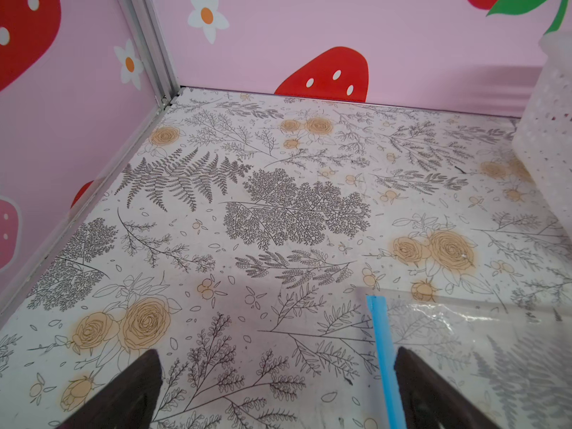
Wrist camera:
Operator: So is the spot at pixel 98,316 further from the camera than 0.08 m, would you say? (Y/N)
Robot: Y
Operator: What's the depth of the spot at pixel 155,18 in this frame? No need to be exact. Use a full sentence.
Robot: The camera's distance to the spot at pixel 155,18 comes out to 0.37 m.
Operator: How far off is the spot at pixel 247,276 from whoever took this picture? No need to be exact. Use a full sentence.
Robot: From the viewpoint of this photo, the spot at pixel 247,276 is 0.21 m away.
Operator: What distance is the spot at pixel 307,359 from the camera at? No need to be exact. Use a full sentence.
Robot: Seen from the camera, the spot at pixel 307,359 lies at a depth of 0.18 m.
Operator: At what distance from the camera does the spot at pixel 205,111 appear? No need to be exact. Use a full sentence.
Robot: From the lens, the spot at pixel 205,111 is about 0.37 m away.
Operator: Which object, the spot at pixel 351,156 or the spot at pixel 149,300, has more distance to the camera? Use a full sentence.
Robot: Between the spot at pixel 149,300 and the spot at pixel 351,156, the one that lies farther from the camera is the spot at pixel 351,156.
